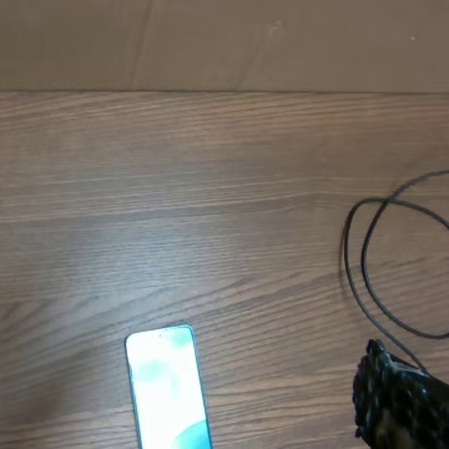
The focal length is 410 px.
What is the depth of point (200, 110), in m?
0.543
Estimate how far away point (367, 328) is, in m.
0.514
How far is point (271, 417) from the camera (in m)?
0.459
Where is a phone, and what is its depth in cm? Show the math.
Location: (160, 349)
Opposite edges: (133, 397), (201, 386)
Span in the image = √((201 - 133)² + (397 - 386)²) = 69 px
Physical span ≈ 7.4 cm
Distance = focal length × physical span / span in the image = 410 × 7.4 / 69 = 44.0 cm
